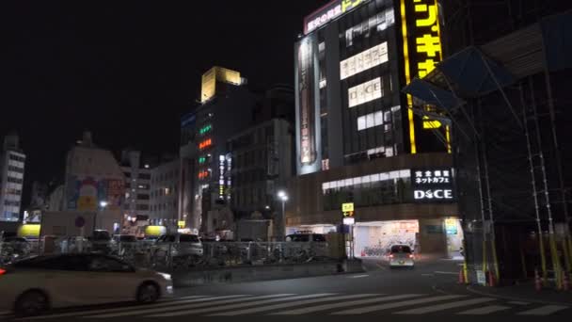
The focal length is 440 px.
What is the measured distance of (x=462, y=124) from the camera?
19.6 m

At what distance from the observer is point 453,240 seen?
43656mm

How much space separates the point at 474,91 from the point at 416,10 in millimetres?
33939

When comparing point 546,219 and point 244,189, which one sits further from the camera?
point 244,189

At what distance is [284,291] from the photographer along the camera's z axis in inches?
635

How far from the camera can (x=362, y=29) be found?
53.5 meters

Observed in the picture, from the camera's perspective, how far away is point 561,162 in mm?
15883

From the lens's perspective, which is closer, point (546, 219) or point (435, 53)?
point (546, 219)

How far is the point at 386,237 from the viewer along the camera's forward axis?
4916cm

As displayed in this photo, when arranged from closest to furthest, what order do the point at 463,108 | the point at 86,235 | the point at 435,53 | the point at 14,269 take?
the point at 14,269, the point at 463,108, the point at 86,235, the point at 435,53

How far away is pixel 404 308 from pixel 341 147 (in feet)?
141

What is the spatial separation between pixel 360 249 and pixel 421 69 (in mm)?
21265

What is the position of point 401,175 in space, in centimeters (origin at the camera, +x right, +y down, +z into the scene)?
(1194, 151, 4525)

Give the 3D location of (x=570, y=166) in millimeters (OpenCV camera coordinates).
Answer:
(10374, 189, 15922)

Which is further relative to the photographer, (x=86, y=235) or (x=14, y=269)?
(x=86, y=235)

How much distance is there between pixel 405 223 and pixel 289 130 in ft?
90.7

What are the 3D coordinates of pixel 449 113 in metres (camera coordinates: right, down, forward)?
(7.18, -2.09, 19.22)

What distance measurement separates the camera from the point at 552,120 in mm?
15609

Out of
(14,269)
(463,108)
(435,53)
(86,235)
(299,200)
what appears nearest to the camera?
(14,269)

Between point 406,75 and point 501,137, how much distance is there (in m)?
31.2

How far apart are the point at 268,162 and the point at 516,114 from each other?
49.5 m

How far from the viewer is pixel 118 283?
38.9 feet

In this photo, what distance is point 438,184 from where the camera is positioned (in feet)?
144
